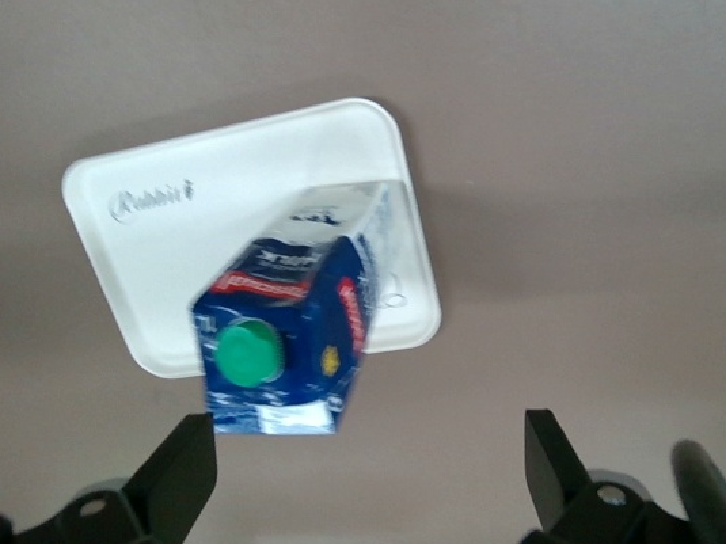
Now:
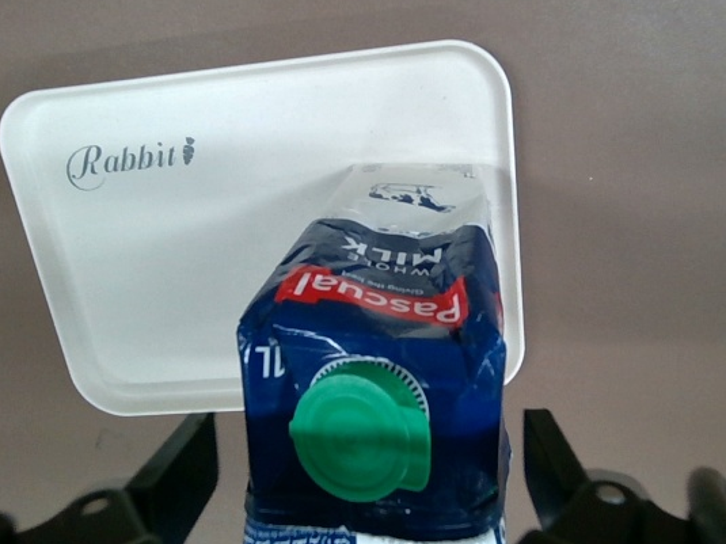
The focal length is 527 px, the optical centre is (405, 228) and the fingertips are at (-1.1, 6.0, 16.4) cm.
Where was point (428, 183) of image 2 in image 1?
[333, 204]
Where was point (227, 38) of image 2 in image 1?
[204, 110]
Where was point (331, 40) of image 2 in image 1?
[273, 104]
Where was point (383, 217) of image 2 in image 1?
[295, 233]
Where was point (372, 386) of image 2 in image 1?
[246, 331]
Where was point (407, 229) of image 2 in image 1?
[308, 241]
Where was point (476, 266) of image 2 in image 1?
[328, 264]
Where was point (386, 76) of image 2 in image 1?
[313, 126]
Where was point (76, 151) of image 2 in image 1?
[114, 196]
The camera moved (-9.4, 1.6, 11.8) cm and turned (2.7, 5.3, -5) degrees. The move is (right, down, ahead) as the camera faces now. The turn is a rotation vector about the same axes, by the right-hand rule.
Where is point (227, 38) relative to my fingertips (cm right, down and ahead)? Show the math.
Match in image 1: (204, 110)
Lens distortion: small
Corrected for the turn = (204, 110) rotated by (-2.7, -5.3, 5) degrees = (159, 112)
Parallax in y = 112 - 38 = 74 px
Pixels from centre = 112 - 228 = -116 px
Depth = (focal length * move down - pixels from centre * move ahead) / parallax = (527 * 1.6 - (-116) * 11.8) / 74 = (843.2 - (-1368.8)) / 74 = 2212 / 74 = 29.9 cm
Right of the camera ≈ -10.2 cm
Down from the camera ≈ -10.9 cm
From the fingertips = (right, down, depth) - fingertips = (-10.2, -10.9, 29.9) - (-1.1, 6.0, 16.4) = (-9.1, -16.9, 13.5) cm
Between the fingers? no
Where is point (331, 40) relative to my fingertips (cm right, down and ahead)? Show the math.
Match in image 1: (273, 104)
Lens distortion: small
Corrected for the turn = (273, 104) rotated by (-2.7, -5.3, 5) degrees = (232, 114)
Parallax in x = 232 - 331 = -99 px
Pixels from centre = 232 - 405 = -173 px
Depth = (focal length * move right - pixels from centre * move ahead) / parallax = (527 * (-9.4) - (-173) * 11.8) / (-99) = (-4953.8 - (-2041.4)) / (-99) = -2912.4 / (-99) = 29.4 cm
Right of the camera = (x - centre x) * depth / focal length = (331 - 405) * 29.4 / 527 = -4.1 cm
Down from the camera = (y - centre y) * depth / focal length = (40 - 228) * 29.4 / 527 = -10.5 cm
From the fingertips = (right, down, depth) - fingertips = (-4.1, -10.5, 29.4) - (-1.1, 6.0, 16.4) = (-3.0, -16.5, 13.0) cm
Between the fingers? no
